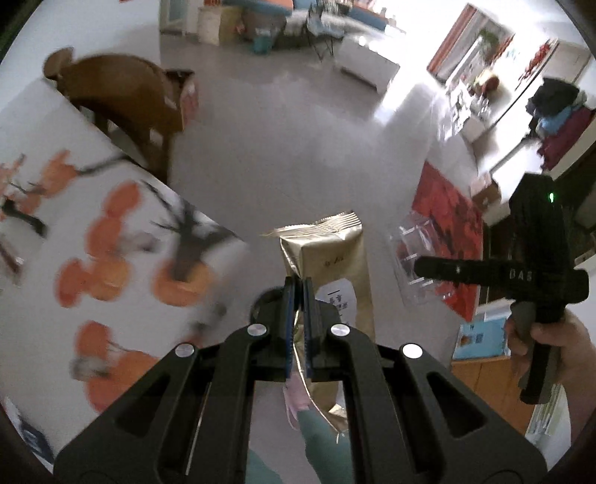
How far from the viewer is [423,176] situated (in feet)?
5.228

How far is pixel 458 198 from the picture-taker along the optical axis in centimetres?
162.9

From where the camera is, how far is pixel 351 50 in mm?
1830

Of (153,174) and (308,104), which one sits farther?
(308,104)

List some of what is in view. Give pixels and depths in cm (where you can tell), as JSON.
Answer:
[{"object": "brown wooden chair", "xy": [123, 86]}, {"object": "cardboard box", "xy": [186, 97], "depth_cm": 102.8}, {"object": "gold foil bag", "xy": [335, 260], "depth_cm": 16.0}]

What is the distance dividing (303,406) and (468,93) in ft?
13.664

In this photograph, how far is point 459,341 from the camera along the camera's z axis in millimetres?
1024

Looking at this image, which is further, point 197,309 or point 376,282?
point 376,282

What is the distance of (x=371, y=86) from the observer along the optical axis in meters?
2.180

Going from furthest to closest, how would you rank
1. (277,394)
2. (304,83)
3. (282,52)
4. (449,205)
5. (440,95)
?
(440,95), (282,52), (304,83), (449,205), (277,394)

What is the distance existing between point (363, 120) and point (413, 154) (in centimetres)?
51.5

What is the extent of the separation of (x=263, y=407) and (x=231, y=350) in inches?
35.55

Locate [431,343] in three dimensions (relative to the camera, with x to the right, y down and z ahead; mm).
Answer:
(711, 599, 988)

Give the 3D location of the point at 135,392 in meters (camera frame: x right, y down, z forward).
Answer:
(-0.049, 0.048, 0.043)

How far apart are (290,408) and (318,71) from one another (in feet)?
9.030

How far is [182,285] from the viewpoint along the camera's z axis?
0.604 feet

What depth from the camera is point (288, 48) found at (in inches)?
81.86

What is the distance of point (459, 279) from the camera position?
0.470 ft
